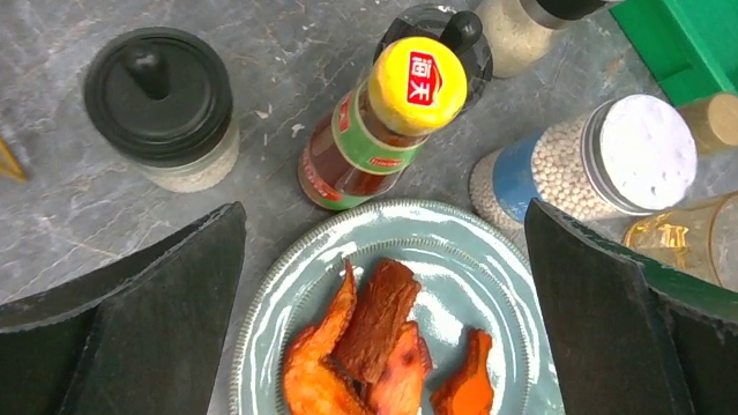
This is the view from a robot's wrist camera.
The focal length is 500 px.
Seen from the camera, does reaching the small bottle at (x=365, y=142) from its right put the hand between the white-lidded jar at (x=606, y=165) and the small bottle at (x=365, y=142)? Yes.
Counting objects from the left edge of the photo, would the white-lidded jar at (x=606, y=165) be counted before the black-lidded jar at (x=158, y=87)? No.
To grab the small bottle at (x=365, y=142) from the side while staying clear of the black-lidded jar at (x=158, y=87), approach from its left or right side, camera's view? Right.
